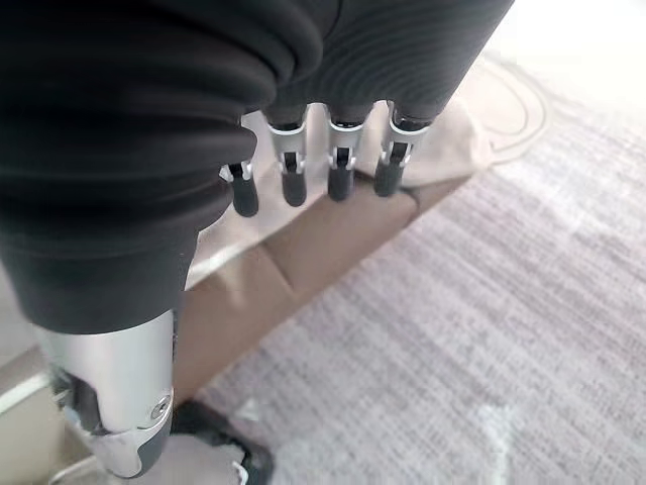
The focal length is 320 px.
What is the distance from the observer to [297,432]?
51.2 centimetres

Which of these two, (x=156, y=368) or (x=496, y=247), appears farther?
(x=496, y=247)

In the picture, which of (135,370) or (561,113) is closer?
(135,370)

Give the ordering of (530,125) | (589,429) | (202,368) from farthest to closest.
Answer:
(530,125)
(589,429)
(202,368)

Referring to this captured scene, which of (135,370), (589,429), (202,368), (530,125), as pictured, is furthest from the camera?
(530,125)

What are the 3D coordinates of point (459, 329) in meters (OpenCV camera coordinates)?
(0.278, 0.132, 0.593)

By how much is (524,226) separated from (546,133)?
10.89 inches

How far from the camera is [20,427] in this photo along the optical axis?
0.304m

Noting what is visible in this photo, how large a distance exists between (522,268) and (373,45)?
705 millimetres

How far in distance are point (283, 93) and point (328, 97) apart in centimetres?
1.4

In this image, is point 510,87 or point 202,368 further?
point 510,87

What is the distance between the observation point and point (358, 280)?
2.048 feet

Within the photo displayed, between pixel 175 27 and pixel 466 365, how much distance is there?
641 millimetres

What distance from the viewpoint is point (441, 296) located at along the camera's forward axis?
0.618m

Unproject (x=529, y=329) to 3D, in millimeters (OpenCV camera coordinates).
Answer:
(406, 132, 593)

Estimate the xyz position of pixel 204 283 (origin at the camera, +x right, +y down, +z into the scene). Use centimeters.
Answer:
(-11.9, 2.9, 36.7)

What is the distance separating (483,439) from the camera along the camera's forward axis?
51.2 centimetres

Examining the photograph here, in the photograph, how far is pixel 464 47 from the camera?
0.081m

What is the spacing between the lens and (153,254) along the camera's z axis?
0.194 feet

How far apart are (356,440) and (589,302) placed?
1.687ft

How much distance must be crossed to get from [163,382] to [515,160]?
0.884 metres

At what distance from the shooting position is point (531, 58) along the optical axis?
863 millimetres

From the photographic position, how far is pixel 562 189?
0.718 metres
